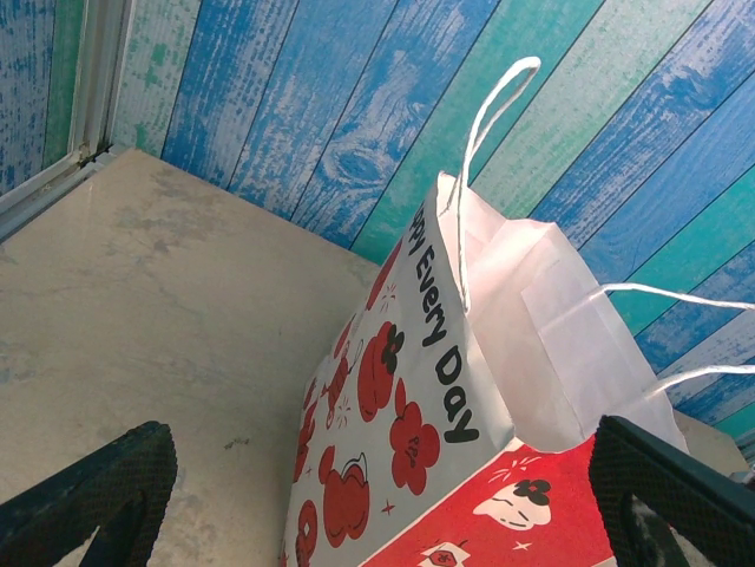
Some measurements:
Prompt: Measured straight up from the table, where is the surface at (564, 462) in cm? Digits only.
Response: 24.8

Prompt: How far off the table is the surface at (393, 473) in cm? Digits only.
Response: 18.7

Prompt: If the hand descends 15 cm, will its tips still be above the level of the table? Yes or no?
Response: Yes.

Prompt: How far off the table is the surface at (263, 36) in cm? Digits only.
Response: 19.5

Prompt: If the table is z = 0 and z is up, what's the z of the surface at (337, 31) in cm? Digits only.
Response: 24.1

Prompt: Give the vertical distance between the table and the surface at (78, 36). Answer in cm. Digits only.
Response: 11.1

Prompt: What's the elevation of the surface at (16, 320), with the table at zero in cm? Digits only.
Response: 0.0

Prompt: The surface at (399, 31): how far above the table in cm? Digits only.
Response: 27.5

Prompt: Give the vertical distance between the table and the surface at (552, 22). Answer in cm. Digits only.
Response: 36.3

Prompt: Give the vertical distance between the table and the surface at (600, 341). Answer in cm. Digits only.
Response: 24.9

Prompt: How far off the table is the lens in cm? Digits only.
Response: 36.8

